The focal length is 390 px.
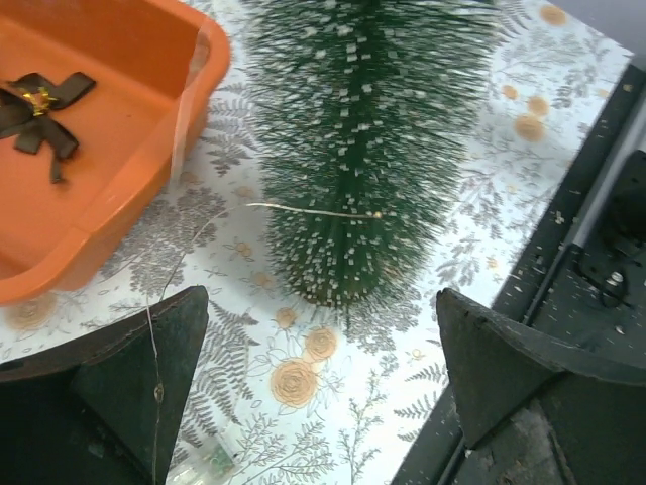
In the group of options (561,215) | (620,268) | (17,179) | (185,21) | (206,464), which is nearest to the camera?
(206,464)

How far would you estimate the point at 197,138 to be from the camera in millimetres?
413

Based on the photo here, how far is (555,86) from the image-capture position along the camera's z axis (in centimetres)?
51.0

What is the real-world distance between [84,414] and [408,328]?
12.90 inches

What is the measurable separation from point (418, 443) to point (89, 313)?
30.9cm

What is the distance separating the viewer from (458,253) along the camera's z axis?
1.339 feet

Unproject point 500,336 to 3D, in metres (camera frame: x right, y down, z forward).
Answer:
(0.043, 0.022, 0.096)

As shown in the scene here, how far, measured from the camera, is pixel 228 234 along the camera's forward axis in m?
0.38

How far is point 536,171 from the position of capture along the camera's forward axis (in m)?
0.46

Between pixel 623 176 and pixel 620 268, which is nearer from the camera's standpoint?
pixel 620 268

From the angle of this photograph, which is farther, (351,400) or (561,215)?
(561,215)

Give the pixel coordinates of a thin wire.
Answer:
[314,209]

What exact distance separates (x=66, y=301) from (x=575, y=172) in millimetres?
566

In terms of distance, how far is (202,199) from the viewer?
1.289 ft

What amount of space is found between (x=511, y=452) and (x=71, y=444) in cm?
9.2

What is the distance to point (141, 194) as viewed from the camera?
277mm

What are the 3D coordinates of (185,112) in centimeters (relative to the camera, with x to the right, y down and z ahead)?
(-10.6, -10.2, 29.9)

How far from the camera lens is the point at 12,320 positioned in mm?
332

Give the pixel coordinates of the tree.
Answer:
(363, 132)
